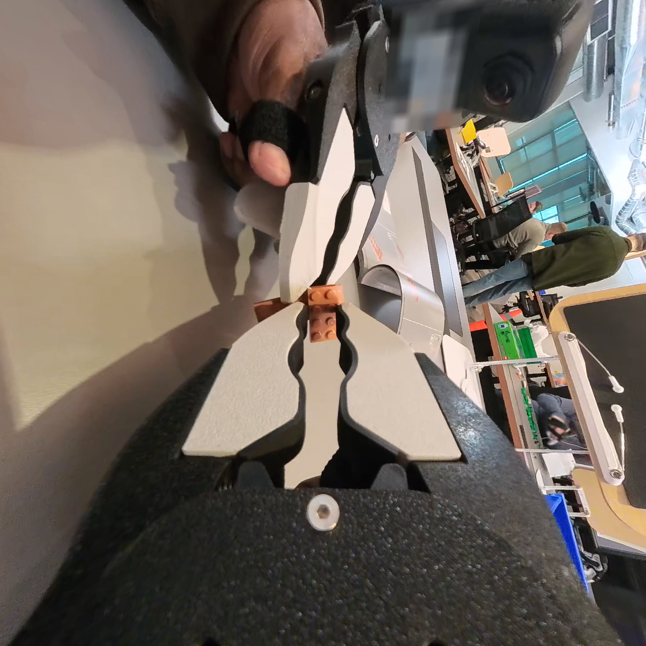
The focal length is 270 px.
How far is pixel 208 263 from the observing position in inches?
6.84

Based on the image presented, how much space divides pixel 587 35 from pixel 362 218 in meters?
7.904

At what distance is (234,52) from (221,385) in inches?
7.73

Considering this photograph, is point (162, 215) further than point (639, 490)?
No

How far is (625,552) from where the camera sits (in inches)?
57.85

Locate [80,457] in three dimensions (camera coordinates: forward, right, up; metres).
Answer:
(0.110, -0.098, -0.055)

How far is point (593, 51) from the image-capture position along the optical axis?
4677 millimetres

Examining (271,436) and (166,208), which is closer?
(271,436)

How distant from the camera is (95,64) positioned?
152 millimetres

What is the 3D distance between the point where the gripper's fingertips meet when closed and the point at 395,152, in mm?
126

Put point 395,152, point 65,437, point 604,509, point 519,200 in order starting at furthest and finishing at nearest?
point 519,200 > point 604,509 > point 395,152 > point 65,437

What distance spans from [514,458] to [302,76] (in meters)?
0.182

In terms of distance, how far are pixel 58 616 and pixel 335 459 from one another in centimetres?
18.3

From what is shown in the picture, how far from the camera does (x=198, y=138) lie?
0.628ft

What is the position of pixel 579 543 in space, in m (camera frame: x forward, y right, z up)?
(1.493, 1.413, -1.213)

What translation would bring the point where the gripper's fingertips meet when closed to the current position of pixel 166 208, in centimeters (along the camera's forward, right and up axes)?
(1.7, -9.3, 6.0)

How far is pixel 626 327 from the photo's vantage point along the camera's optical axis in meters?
0.408

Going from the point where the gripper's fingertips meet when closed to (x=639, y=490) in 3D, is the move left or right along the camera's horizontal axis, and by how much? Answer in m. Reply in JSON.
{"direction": "right", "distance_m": 0.415}

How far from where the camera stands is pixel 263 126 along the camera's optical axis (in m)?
0.125

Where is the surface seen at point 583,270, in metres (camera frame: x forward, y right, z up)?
(2.759, 2.649, 0.539)

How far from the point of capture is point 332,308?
0.480 ft

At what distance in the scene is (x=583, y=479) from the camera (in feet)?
4.238

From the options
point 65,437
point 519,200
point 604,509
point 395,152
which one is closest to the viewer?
point 65,437

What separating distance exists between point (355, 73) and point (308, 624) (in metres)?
0.185

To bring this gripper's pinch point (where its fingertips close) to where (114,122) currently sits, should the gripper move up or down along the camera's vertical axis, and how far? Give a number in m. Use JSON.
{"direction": "up", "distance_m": 0.104}

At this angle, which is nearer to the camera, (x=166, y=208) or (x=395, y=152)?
(x=166, y=208)

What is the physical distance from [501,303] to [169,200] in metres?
4.674
